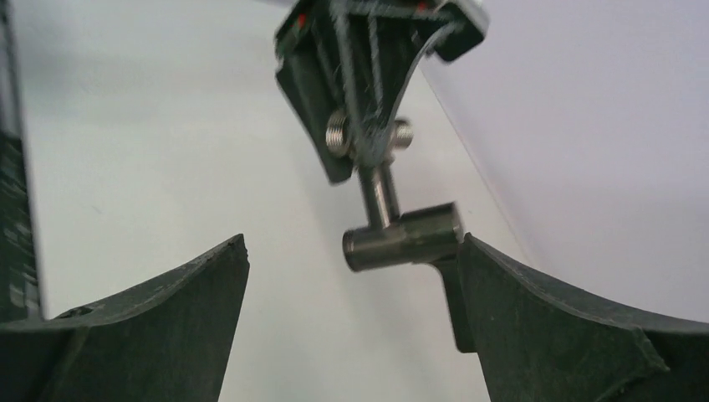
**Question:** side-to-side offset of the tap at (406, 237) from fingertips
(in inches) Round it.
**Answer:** 1 inch right.

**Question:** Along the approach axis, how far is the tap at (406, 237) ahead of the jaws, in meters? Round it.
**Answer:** 0.02 meters.

